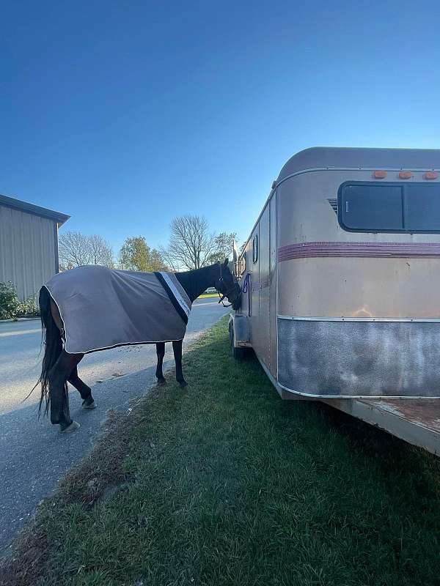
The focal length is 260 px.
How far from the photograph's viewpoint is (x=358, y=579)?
4.71 ft

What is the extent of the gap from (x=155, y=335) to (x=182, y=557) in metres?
2.32

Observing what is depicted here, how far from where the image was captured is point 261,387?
13.1 ft

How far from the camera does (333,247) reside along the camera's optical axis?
6.91ft

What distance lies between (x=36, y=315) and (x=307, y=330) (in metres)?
18.4

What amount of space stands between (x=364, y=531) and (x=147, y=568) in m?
1.37

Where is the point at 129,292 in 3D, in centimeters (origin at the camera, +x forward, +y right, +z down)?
(345, -119, 0)

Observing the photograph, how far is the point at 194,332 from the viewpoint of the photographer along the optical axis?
991cm

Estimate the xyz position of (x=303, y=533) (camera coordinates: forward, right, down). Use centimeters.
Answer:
(168, 53, 153)

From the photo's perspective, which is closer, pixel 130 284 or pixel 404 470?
pixel 404 470

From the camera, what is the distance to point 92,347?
2914 millimetres

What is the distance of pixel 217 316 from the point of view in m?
15.9

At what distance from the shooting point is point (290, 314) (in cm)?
221

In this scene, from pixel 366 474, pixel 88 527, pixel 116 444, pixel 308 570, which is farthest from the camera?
pixel 116 444

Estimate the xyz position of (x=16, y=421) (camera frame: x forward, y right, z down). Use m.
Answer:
(3.37, -2.60, 1.65)

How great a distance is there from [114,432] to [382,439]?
9.42 feet

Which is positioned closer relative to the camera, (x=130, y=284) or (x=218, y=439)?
(x=218, y=439)

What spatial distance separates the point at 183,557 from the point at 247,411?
180 cm

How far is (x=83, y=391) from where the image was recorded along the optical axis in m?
3.63

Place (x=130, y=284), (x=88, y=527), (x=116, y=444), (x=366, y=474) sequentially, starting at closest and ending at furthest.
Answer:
(x=88, y=527)
(x=366, y=474)
(x=116, y=444)
(x=130, y=284)

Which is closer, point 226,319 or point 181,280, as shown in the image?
point 181,280

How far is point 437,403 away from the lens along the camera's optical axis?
6.49 feet

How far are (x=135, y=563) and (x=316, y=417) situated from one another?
7.26 feet
